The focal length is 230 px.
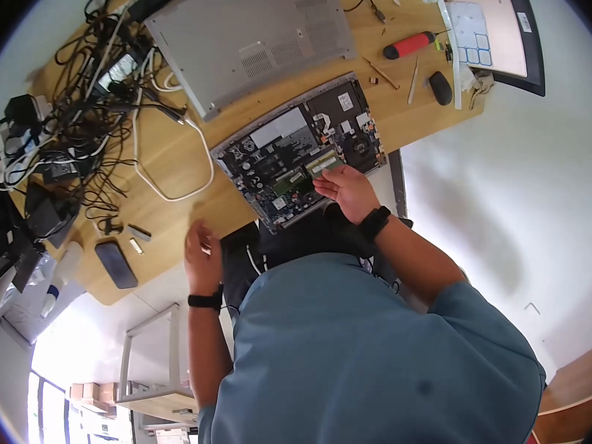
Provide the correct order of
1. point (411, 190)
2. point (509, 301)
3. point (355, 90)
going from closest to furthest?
point (355, 90) → point (509, 301) → point (411, 190)

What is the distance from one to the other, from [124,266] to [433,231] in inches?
50.85

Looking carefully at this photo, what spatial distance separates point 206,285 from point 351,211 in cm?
30.4

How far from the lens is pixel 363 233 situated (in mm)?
406

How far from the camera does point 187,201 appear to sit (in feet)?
1.395

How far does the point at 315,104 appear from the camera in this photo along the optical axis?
389 mm

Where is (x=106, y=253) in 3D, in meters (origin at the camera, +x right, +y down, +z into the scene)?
(-0.446, 0.068, 0.394)

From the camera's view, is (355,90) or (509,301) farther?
(509,301)

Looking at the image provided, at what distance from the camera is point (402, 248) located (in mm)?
369

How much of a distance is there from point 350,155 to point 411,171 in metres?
0.880

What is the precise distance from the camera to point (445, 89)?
0.436m

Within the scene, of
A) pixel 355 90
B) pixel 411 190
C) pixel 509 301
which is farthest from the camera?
pixel 411 190

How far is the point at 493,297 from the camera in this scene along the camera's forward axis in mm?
571

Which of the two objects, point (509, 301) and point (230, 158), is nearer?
point (230, 158)

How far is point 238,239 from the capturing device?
74.0cm

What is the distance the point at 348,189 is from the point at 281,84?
0.234 m

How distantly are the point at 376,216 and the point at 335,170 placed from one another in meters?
0.123

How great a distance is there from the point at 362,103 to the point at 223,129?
28.2 cm

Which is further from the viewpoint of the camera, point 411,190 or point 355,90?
point 411,190

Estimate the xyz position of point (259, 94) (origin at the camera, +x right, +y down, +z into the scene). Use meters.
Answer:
(-0.066, -0.233, 0.365)

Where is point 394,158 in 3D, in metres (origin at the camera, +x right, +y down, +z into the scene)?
(0.609, -0.399, 1.282)

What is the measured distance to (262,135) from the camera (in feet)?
1.286

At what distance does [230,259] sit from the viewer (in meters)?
0.651
